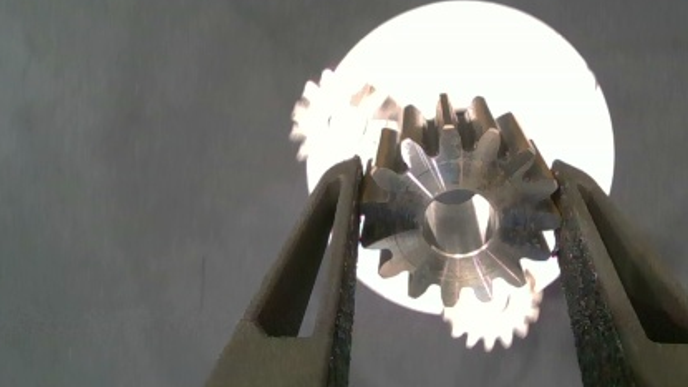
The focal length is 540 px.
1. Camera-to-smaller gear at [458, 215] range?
112 mm
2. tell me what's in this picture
a gripper's two jaws are holding a shiny metal gear over a bright white circle, with other gears partly visible behind it on a grey surface.
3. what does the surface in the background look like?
it's a plain dull grey surface with a bright white circle on it.
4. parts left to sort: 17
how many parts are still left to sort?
17 parts
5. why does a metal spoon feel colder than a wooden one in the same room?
metal conducts heat away from your hand faster than wood does.
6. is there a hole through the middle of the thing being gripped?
yes, it has a round hole in its center.
